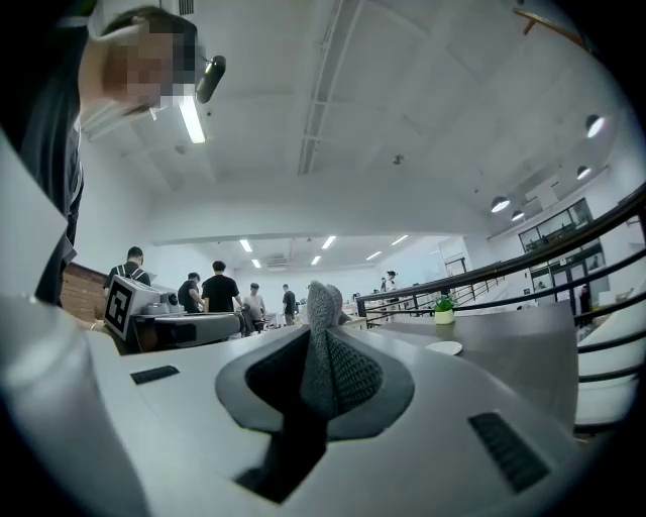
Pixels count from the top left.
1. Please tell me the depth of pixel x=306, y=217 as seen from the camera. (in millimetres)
Looks like 2559 mm.
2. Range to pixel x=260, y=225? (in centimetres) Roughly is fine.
I'd estimate 234 cm.
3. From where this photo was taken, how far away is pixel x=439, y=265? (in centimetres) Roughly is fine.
That's 453 cm.
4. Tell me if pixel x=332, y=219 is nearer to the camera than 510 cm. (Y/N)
Y.
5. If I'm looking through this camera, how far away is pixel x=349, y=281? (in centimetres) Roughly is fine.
Looks like 562 cm.
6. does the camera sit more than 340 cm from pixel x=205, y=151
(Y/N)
N.
